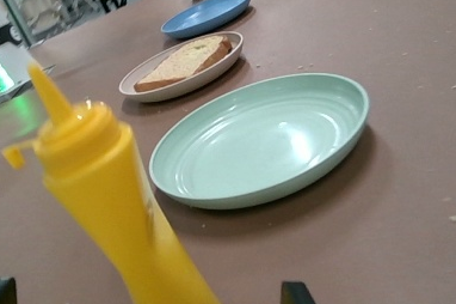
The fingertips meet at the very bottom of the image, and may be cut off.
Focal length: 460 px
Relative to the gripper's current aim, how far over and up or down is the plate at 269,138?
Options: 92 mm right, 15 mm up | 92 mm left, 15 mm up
92 mm right, 15 mm up
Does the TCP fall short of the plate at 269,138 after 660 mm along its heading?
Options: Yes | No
No
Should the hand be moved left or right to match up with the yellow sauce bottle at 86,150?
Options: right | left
left
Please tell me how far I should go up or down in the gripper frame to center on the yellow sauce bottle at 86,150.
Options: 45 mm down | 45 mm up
45 mm up
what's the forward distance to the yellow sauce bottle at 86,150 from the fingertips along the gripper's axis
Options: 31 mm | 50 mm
31 mm
